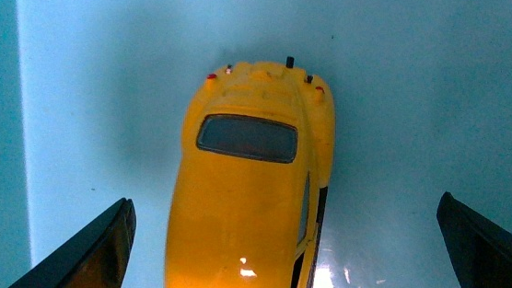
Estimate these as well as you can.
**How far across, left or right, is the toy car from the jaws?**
0.008 m to the left, roughly.

